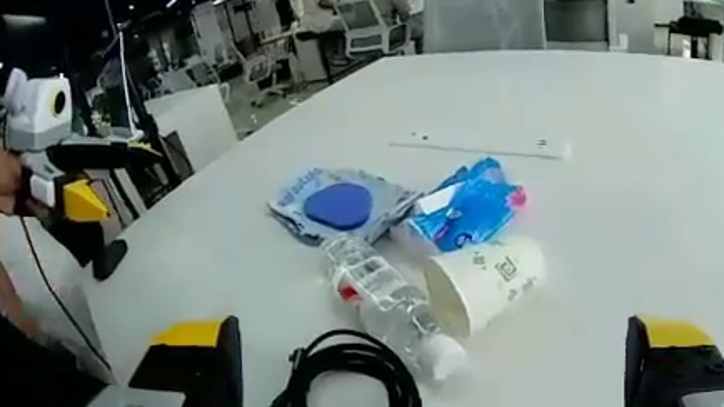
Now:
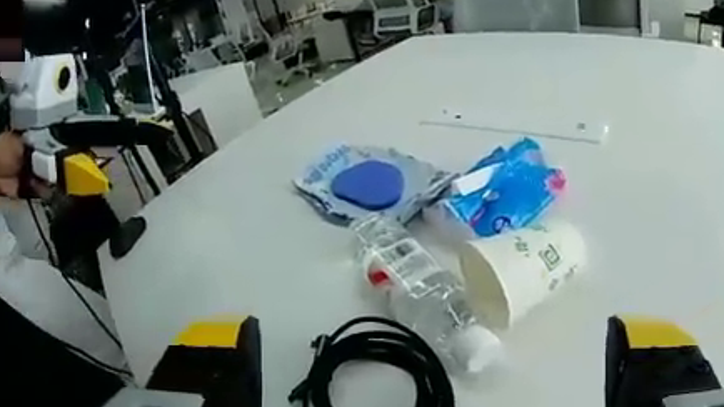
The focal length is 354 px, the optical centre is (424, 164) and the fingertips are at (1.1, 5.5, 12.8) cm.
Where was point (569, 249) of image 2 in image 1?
[527, 262]
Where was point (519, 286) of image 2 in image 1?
[478, 297]
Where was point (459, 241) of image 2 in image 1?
[423, 257]
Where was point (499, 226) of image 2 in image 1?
[461, 241]
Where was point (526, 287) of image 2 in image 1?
[485, 299]
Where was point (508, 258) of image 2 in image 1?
[467, 272]
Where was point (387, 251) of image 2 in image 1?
[356, 268]
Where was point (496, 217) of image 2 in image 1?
[458, 234]
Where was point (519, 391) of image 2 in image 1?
[484, 397]
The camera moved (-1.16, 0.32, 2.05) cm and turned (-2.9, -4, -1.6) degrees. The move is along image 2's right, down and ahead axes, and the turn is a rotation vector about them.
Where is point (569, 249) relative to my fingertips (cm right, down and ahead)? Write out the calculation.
Same point in image 1: (527, 262)
Lens distortion: too large to triangulate
Estimated depth ≈ 25.3 cm
Right of the camera ≈ 11.3 cm
Down from the camera ≈ 6.6 cm
Offset = (right, down, depth) − fingertips = (11.3, 6.6, 25.3) − (1.1, 5.5, 12.8) = (10.2, 1.1, 12.5) cm
Is that point where the fingertips would close? no
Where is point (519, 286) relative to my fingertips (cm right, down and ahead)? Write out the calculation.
Same point in image 1: (478, 297)
Lens distortion: too large to triangulate
Estimated depth ≈ 22.9 cm
Right of the camera ≈ 6.6 cm
Down from the camera ≈ 8.5 cm
Offset = (right, down, depth) − fingertips = (6.6, 8.5, 22.9) − (1.1, 5.5, 12.8) = (5.5, 3.0, 10.1) cm
Is that point where the fingertips would close? no
